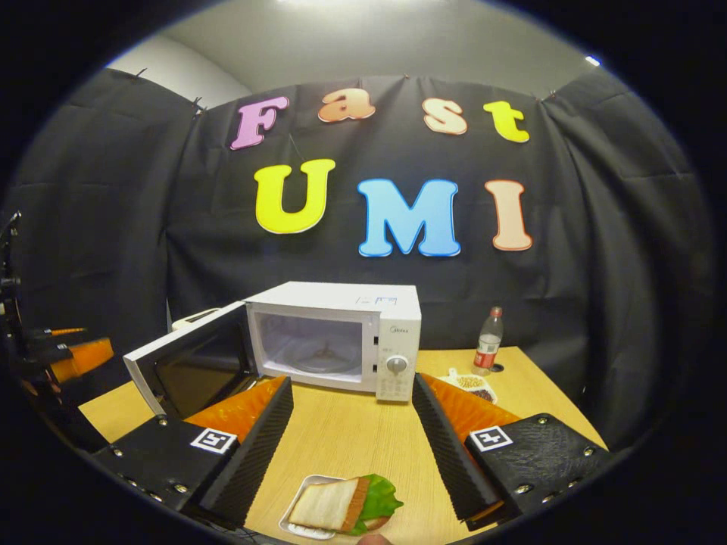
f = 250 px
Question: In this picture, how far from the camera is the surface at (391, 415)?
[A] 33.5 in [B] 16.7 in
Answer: B

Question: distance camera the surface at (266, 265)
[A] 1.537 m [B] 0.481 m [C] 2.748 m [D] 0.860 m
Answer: D

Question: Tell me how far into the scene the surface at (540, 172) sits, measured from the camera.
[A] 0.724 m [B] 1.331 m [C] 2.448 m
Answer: A

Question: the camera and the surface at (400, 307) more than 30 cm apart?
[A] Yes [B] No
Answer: A

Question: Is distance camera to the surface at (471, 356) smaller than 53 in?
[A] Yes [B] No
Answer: A

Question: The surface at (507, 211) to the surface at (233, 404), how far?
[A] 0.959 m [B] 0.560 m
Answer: A

